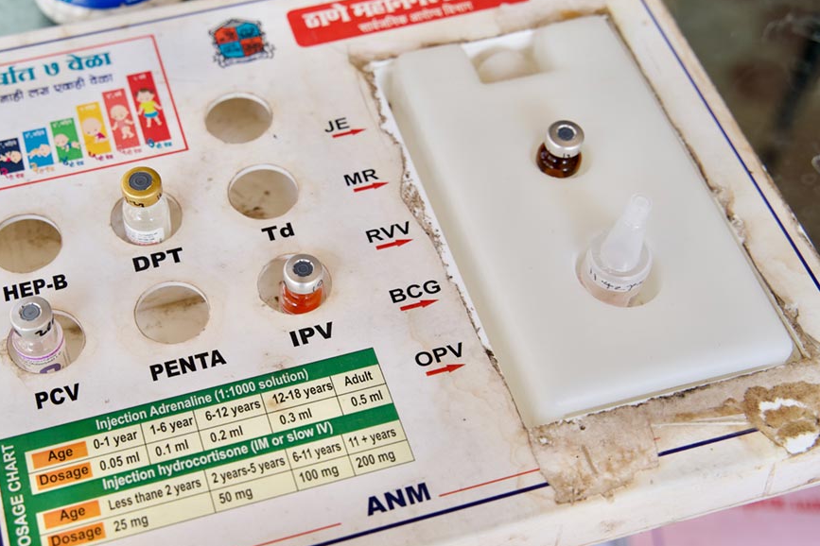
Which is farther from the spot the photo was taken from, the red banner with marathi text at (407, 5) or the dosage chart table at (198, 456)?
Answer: The red banner with marathi text
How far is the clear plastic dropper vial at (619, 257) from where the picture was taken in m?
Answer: 0.572 m
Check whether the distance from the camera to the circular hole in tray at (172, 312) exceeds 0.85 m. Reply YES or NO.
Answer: NO
